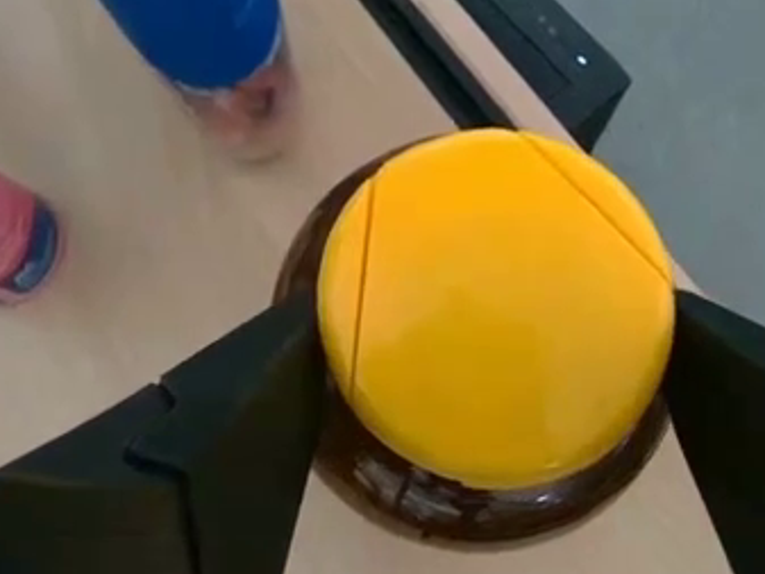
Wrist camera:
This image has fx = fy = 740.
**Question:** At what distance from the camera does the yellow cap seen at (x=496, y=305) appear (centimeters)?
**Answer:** 9.3 centimeters.

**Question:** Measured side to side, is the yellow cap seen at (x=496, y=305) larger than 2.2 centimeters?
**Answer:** Yes.

